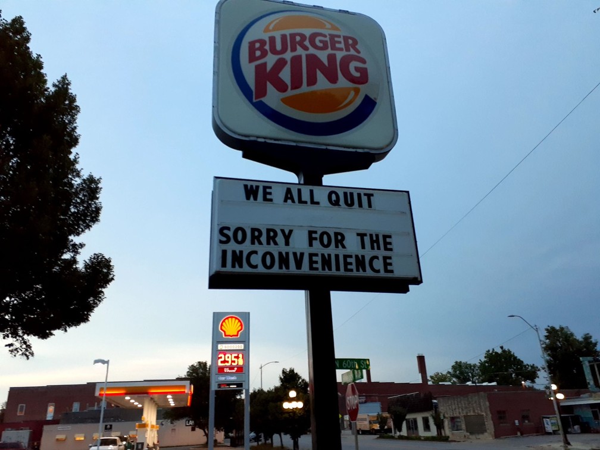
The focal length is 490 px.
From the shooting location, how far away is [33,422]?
6347 centimetres

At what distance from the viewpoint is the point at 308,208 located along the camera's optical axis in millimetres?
6465

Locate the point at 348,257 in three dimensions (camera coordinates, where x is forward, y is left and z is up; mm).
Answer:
(6289, -626, -419)

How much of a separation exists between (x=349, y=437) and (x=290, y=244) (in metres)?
61.3

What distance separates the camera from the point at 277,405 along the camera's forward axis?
33375 mm

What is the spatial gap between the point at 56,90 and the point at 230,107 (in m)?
8.39

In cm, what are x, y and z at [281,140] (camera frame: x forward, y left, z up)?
(712, 27, 123)

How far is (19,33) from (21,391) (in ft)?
259

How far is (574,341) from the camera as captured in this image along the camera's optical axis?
7038cm

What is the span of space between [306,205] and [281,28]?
326cm

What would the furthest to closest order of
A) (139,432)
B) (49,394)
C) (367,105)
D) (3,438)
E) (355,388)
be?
(49,394) > (3,438) > (139,432) > (355,388) > (367,105)

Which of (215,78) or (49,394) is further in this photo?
(49,394)

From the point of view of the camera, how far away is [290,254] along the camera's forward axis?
6129 mm

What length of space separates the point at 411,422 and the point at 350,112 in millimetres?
58039

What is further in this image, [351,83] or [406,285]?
[351,83]

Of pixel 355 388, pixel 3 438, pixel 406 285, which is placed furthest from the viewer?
pixel 3 438

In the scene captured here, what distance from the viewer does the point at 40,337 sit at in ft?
41.7

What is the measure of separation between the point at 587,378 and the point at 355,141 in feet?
162

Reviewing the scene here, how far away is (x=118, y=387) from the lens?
35.9m

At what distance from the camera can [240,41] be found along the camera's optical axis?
7715 mm

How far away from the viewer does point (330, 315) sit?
6637 mm

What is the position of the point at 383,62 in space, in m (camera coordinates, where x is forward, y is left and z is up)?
(8.32, -1.42, 2.78)

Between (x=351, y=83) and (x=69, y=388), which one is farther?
(x=69, y=388)
